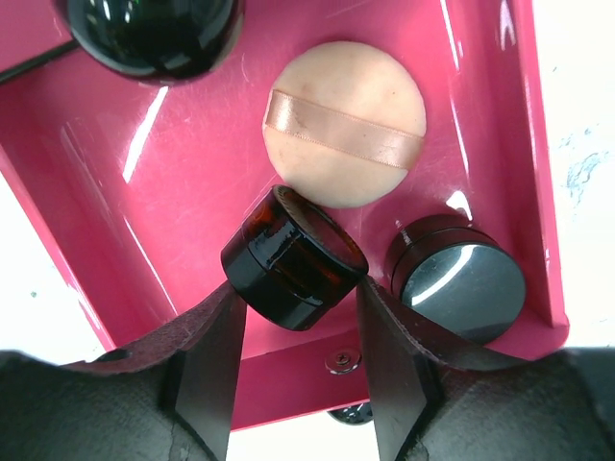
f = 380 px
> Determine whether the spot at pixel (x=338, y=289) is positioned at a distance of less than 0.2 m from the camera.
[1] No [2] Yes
2
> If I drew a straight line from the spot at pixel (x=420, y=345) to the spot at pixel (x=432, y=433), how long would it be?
0.020 m.
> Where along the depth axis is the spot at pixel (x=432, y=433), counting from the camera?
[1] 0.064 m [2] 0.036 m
1
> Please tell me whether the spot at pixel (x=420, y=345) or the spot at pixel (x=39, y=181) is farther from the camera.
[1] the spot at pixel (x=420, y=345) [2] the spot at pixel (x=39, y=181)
2
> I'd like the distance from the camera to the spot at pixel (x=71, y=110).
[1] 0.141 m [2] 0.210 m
1
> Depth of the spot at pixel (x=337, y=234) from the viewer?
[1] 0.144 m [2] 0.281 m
1
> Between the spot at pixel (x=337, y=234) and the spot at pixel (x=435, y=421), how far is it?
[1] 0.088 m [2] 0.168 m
1
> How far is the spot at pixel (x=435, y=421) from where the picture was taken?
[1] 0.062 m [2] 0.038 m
1
